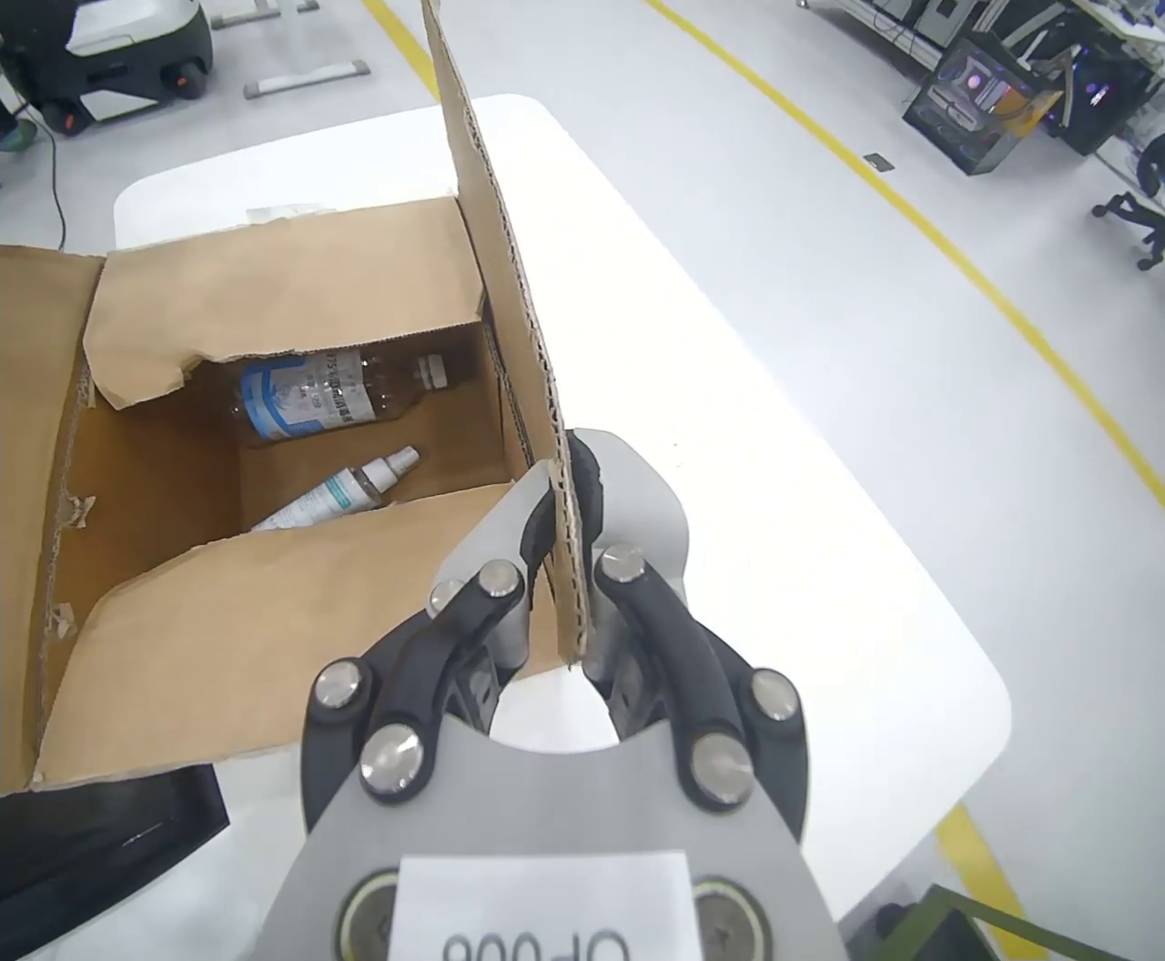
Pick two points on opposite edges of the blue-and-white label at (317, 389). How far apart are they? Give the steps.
Physical size ≈ 8.8 cm
Edge pixels: (244, 405), (363, 380)
Apparent size = √((363 − 244)² + (405 − 380)²) = 122 px
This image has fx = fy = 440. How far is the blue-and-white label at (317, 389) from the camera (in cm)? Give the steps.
Depth = focal length × physical size / apparent size = 440 × 8.8 / 122 = 31.7 cm
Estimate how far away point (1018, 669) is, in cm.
100.8
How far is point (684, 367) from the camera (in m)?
0.465
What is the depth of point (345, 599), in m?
0.213
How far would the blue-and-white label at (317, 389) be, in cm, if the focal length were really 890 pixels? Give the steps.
Depth = focal length × physical size / apparent size = 890 × 8.8 / 122 = 64.2 cm
